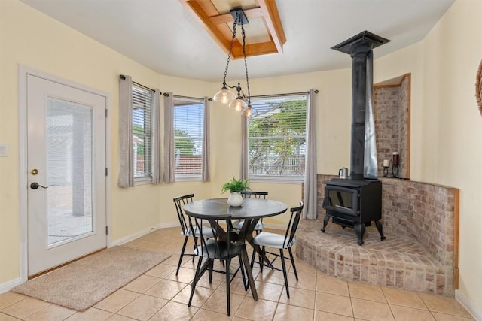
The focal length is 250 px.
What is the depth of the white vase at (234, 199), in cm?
269.7
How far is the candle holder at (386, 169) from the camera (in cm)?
373.8
